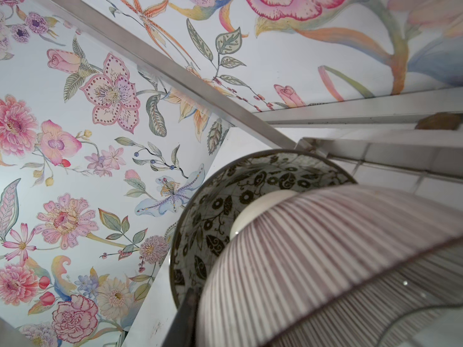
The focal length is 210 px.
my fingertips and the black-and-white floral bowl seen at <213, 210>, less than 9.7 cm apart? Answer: Yes
